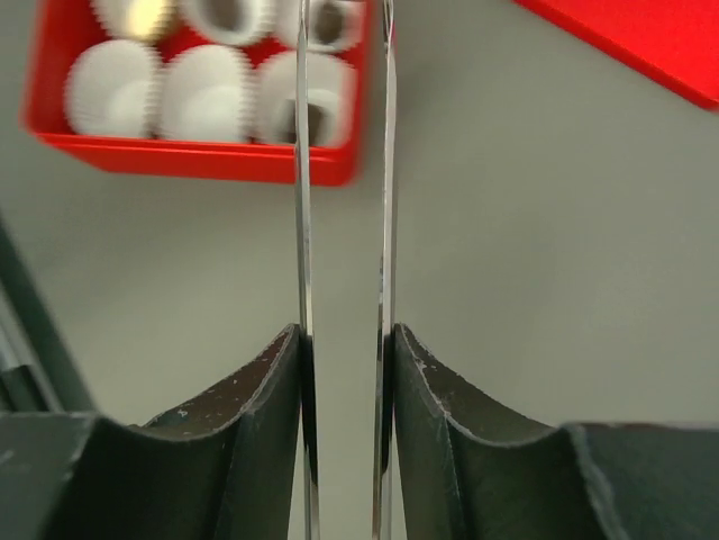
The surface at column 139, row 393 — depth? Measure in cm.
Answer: 30.6 cm
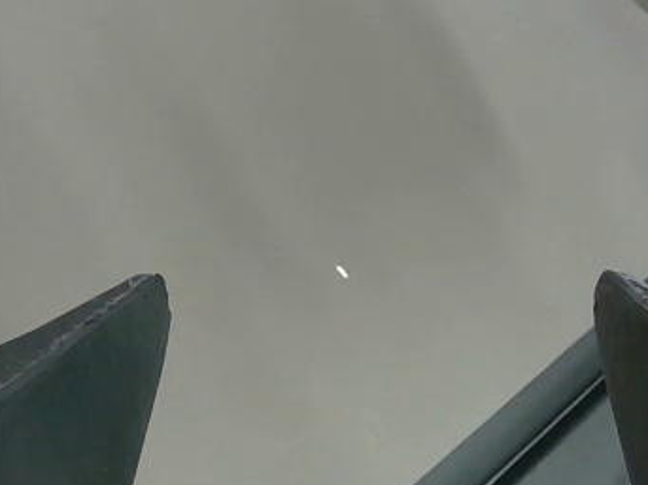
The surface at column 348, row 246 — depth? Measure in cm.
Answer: 39.4 cm
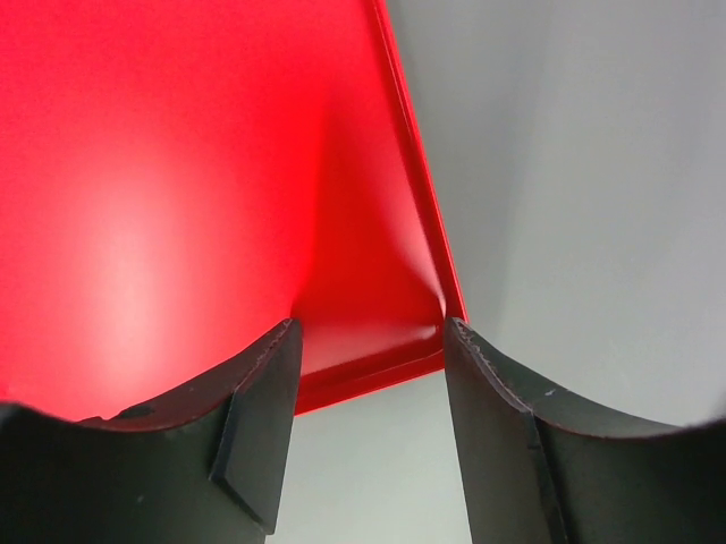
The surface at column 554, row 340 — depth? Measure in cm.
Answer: 15.8 cm
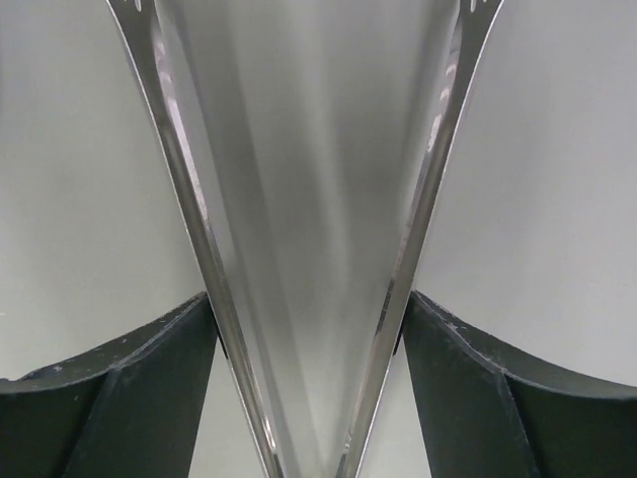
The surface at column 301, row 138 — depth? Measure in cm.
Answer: 13.8 cm
